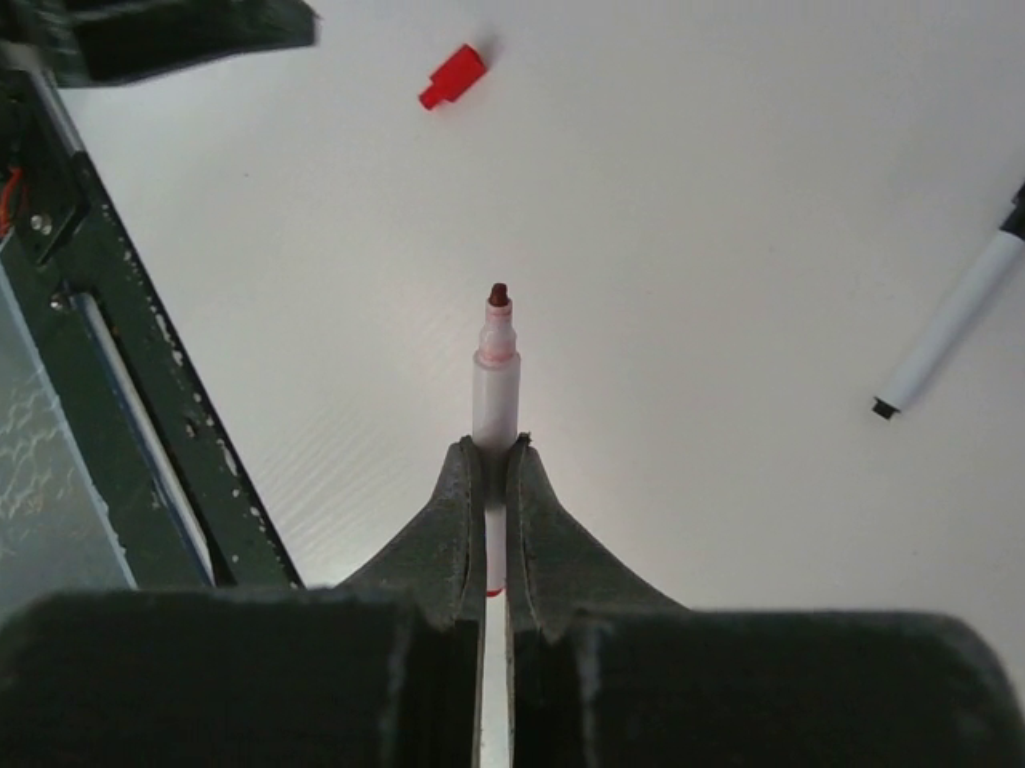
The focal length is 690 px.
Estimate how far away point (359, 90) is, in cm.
35.6
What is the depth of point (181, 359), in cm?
42.3
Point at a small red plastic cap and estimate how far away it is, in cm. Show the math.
Pixel: (458, 72)
Opposite edges: (423, 106), (478, 55)
Apparent size = sqrt((478 - 423)**2 + (106 - 55)**2) = 75 px
Actual size ~ 3.4 cm
Depth = focal length * actual size / apparent size = 690 * 3.4 / 75 = 31.3 cm
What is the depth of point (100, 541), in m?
0.458
